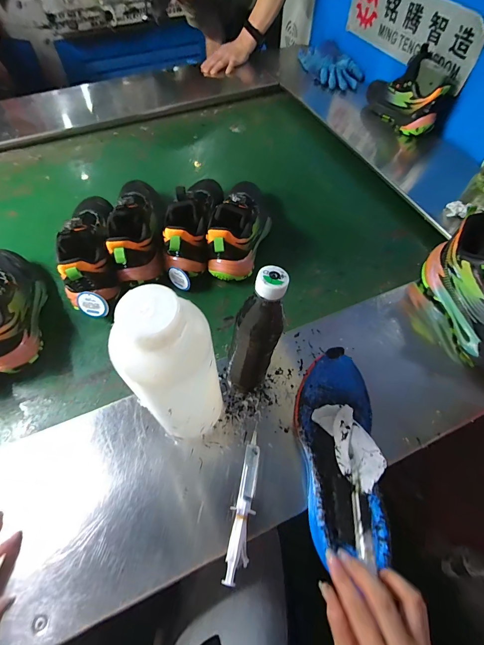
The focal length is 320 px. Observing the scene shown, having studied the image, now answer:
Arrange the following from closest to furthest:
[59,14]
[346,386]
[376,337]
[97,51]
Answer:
1. [346,386]
2. [376,337]
3. [59,14]
4. [97,51]

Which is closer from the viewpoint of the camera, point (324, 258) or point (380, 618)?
point (380, 618)

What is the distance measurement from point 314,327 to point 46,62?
151.4 cm

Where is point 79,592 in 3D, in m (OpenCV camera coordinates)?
(-0.181, 0.302, 0.363)

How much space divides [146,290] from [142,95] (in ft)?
5.428

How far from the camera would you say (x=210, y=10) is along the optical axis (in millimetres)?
1158

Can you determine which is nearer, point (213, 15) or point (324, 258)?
point (324, 258)

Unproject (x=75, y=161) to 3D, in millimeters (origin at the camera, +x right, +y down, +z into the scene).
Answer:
(-423, -410, 824)

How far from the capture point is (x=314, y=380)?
47.1cm

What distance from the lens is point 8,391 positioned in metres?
0.514

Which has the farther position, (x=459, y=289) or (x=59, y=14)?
(x=59, y=14)

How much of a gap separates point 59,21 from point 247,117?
812 millimetres

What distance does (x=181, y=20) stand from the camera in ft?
4.084

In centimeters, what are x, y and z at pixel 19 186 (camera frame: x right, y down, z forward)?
(-53.3, -32.6, 77.9)

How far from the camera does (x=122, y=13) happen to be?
3.855 feet

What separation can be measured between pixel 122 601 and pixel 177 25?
1.719 metres

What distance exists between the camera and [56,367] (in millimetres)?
541

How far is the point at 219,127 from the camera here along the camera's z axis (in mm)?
919

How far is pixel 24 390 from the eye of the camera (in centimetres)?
51.5

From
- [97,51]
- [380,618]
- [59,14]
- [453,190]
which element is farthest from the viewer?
[97,51]

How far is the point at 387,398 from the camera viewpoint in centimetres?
60.9

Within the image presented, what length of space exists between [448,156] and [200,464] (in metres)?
1.047

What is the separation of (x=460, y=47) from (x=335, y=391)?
829 millimetres
